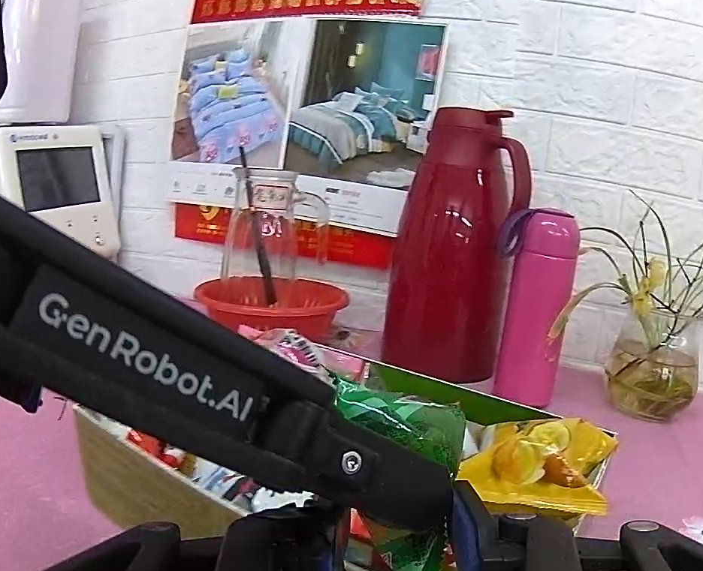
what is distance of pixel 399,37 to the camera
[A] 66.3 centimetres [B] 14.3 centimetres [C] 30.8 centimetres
A
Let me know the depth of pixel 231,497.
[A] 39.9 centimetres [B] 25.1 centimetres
B
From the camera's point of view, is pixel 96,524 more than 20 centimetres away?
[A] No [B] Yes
B
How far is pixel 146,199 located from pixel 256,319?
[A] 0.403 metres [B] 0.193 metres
A
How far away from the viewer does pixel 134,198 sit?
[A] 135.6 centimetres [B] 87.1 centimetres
B
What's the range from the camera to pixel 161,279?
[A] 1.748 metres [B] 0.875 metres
B
